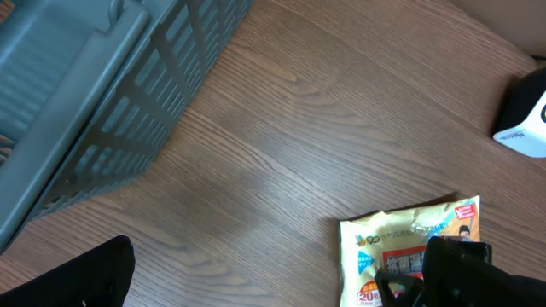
The lateral move that lines the hand up with the packet is 16cm to the right.
The forward distance from the fingertips along the gripper's axis to the grey slatted basket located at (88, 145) is 7cm.
The off-center distance of the grey slatted basket from the gripper centerline is 11cm to the left.
Measured along the approach axis, the fingertips are short of the packet by 23cm.
